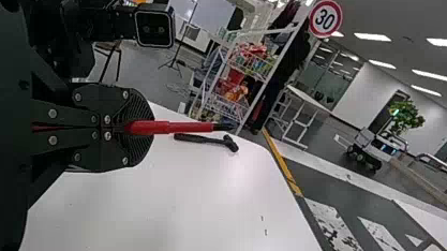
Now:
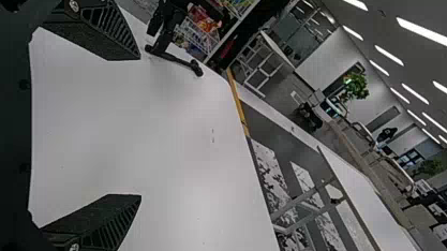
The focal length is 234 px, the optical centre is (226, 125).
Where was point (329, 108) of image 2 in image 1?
[384, 145]
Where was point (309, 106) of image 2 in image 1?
[359, 148]
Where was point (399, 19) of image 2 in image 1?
[430, 40]
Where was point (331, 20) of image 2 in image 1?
[355, 58]
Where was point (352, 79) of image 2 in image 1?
[398, 109]
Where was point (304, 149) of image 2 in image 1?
[371, 198]
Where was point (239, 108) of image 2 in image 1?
[284, 166]
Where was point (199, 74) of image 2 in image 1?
[235, 149]
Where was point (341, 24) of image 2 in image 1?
[366, 59]
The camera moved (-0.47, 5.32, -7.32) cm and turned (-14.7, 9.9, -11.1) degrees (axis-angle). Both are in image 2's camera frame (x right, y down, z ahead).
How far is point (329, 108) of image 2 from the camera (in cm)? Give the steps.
Match in image 1: (384, 145)
Lens distortion: small
With the camera's turn undone = (384, 145) rotated by (14.7, -9.9, 11.1) degrees = (330, 109)
Parallax in x = 330 - 329 = 1 px, too small to triangulate
Depth by eye ~ 506.1 cm
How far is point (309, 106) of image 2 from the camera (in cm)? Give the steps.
Match in image 1: (359, 148)
Lens distortion: small
With the camera's turn undone = (359, 148) rotated by (14.7, -9.9, 11.1) degrees = (309, 108)
Parallax in y = 108 - 106 = 2 px, too small to triangulate
Depth by eye ~ 534.5 cm
